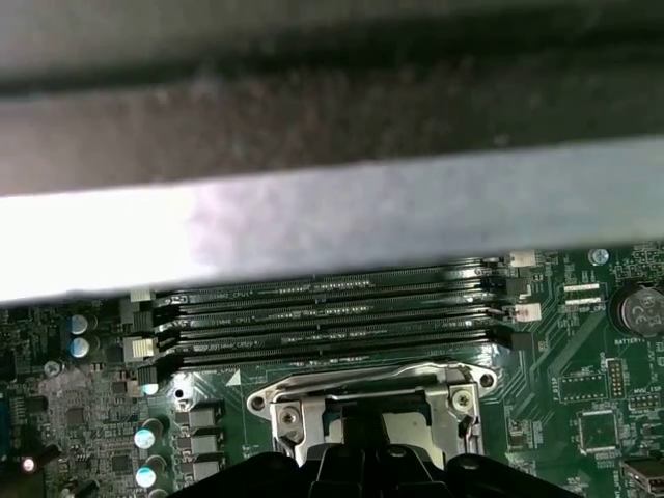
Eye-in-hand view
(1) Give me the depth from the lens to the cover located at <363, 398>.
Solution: Maybe 0.165 meters.
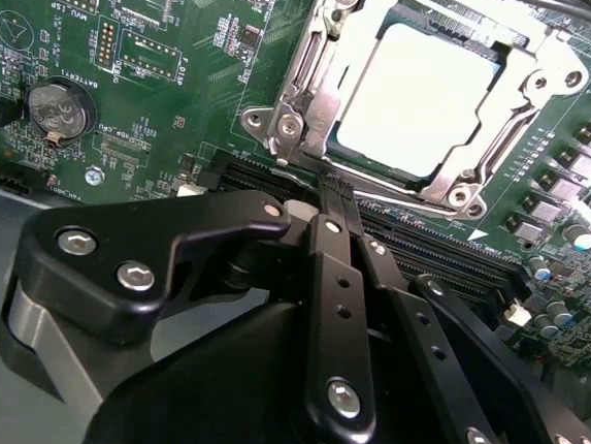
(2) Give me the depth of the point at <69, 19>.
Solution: Maybe 0.133 meters.
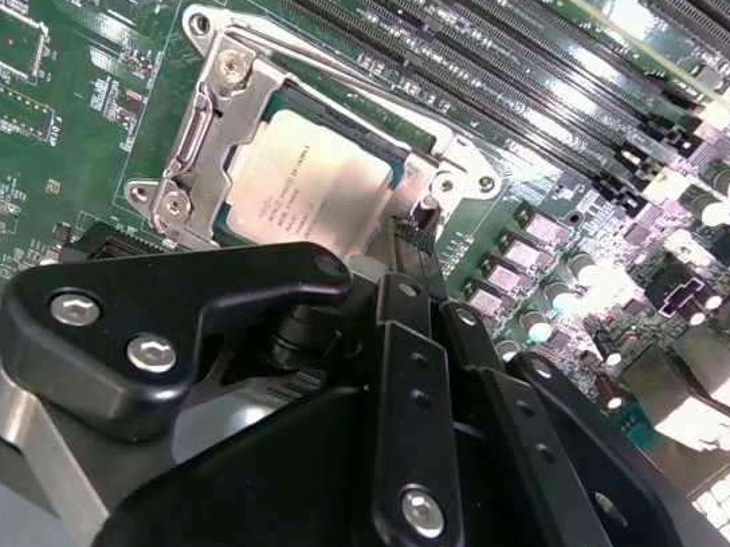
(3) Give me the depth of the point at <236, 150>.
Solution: Maybe 0.155 meters.
